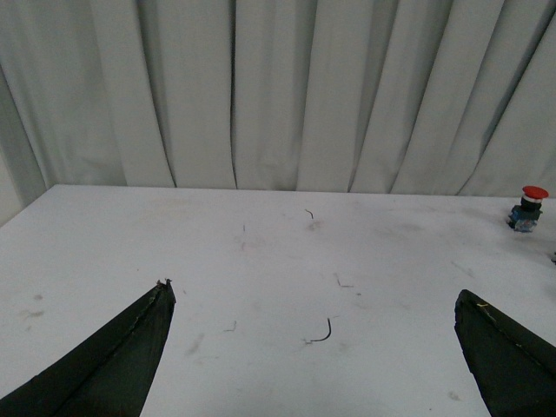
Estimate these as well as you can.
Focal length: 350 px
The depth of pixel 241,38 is 52.3 centimeters.
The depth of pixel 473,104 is 58.5 centimeters.
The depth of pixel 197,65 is 54.6 centimeters.
